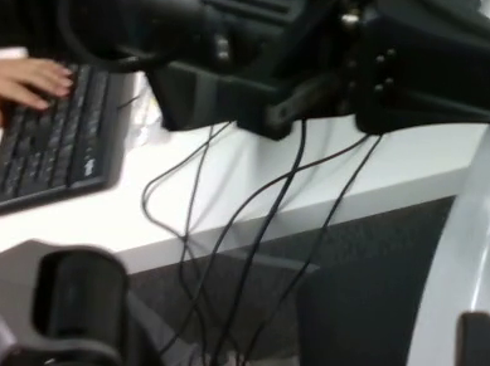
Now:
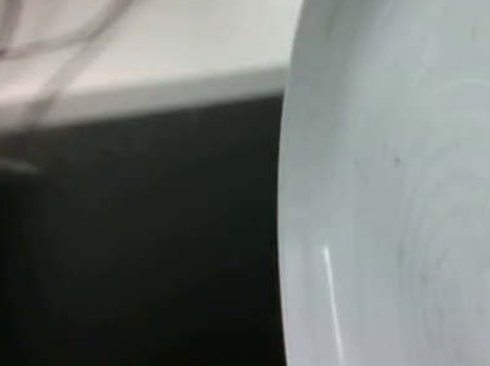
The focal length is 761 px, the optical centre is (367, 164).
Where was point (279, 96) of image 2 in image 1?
out of view
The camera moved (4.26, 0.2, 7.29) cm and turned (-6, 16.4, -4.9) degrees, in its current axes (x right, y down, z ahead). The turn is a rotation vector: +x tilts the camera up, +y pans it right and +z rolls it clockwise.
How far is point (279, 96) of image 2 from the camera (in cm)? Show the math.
Match in image 1: out of view, so can't triangulate
Depth by eye: about 69.0 cm
